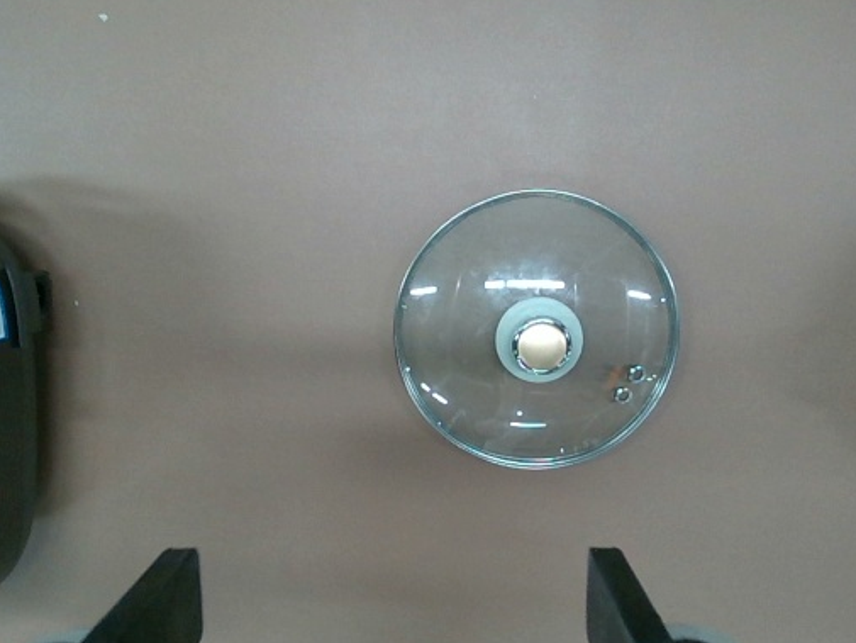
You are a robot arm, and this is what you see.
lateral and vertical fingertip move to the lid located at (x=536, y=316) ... Right 3 inches and up 1 inch
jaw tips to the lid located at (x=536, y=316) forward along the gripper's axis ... 14 inches
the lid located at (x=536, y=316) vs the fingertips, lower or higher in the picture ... Higher
